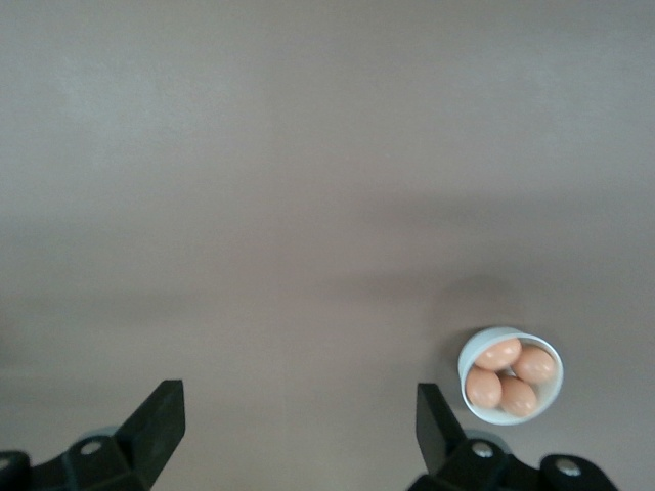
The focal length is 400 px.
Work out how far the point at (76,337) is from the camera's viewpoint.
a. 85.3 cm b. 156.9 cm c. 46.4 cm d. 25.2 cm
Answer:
c
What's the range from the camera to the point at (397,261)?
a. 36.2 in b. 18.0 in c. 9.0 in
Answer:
b
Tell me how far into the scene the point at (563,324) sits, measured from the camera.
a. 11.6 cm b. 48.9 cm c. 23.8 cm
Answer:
b
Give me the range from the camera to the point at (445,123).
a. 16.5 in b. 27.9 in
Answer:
a
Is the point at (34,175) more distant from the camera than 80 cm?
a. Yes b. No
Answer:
b
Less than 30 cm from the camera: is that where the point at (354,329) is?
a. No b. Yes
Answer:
a
